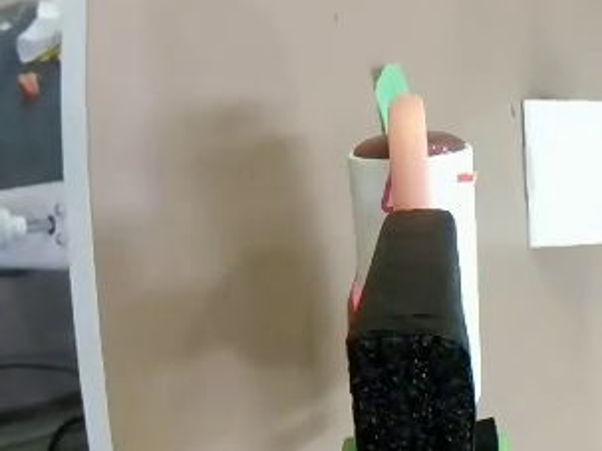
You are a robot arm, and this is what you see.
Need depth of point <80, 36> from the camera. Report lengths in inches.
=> 8.6
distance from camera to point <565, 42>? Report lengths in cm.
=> 54.8
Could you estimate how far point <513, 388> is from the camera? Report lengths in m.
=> 0.451
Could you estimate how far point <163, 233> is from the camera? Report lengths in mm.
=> 243
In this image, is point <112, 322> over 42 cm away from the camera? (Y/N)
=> N
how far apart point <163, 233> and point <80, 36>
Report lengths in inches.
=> 2.8
